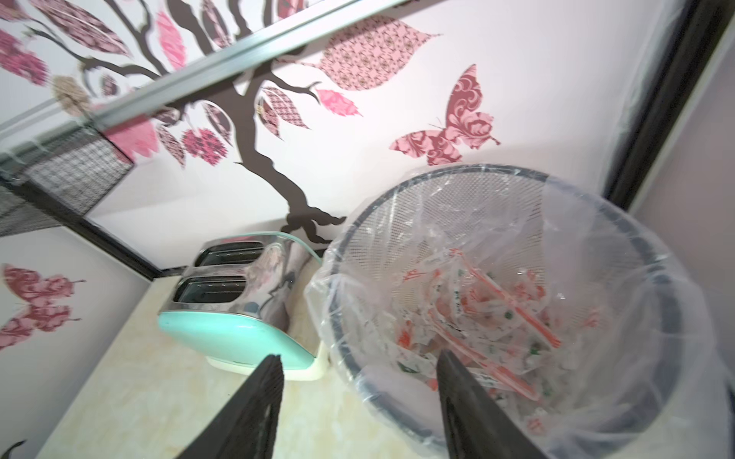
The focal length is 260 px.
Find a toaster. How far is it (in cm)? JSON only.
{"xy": [236, 311], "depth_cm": 35.1}
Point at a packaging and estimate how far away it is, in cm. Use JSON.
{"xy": [488, 263], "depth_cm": 32.0}
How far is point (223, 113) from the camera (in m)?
0.461
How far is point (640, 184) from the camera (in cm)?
41.9
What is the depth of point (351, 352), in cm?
18.7
